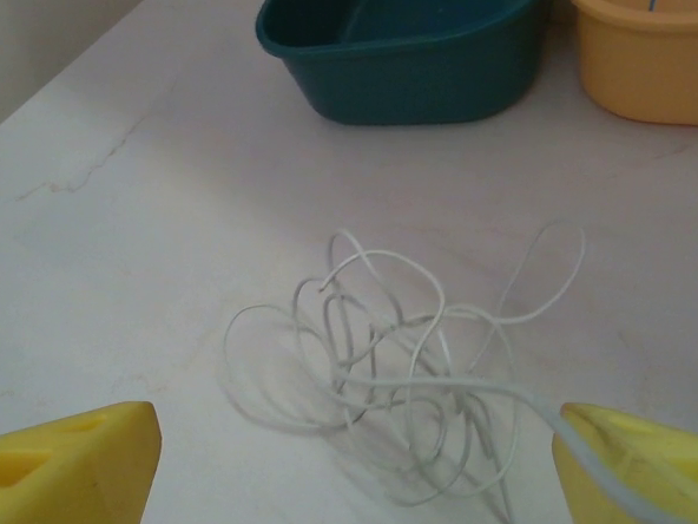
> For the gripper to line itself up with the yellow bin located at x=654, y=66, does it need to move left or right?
right
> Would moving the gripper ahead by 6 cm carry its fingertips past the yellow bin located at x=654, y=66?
No
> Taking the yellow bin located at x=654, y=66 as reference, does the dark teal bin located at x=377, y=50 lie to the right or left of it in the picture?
left
